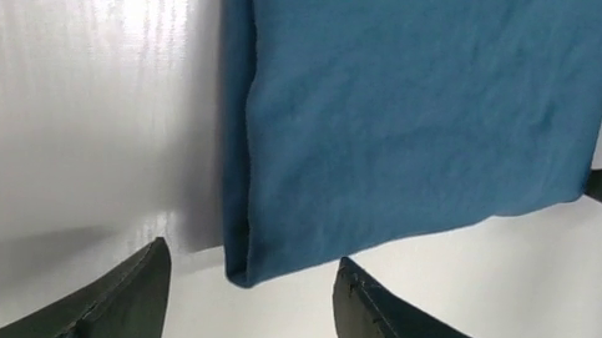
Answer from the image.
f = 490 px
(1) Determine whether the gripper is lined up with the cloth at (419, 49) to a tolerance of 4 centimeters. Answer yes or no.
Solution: no
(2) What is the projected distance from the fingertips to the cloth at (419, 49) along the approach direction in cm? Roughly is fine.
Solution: 10
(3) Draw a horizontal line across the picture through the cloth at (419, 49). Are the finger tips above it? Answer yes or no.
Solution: no
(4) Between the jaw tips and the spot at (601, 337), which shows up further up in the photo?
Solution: the jaw tips
